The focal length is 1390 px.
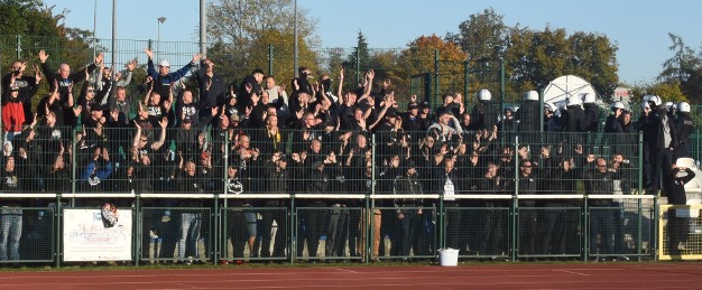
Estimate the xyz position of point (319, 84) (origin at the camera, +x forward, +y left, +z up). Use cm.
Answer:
(2492, 57, 109)

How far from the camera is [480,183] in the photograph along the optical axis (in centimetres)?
2402

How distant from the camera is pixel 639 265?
2397 centimetres

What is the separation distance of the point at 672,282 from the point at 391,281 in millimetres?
4242

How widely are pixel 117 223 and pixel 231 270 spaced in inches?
78.7

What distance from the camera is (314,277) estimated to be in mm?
20970

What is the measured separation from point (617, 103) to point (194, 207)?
921 cm

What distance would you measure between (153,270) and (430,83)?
1032 cm

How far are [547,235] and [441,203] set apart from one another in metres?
2.09

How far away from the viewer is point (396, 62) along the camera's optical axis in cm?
3203

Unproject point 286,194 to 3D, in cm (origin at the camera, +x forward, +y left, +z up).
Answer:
(2286, 106, -81)

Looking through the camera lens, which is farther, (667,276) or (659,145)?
(659,145)

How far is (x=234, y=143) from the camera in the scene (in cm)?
2244

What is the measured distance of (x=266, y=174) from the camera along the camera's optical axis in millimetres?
22656

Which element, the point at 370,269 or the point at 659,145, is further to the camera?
the point at 659,145

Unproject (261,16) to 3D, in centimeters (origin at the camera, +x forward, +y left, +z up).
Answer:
(6252, 402, 581)

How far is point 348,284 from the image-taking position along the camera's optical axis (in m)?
19.7

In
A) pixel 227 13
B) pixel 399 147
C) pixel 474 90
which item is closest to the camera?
pixel 399 147

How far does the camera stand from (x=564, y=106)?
2877 cm

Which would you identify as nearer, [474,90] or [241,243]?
[241,243]

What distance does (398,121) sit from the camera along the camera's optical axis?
2422 cm

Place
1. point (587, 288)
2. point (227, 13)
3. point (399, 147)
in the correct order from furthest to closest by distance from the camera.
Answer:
point (227, 13) > point (399, 147) > point (587, 288)

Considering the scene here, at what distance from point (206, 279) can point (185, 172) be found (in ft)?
8.43
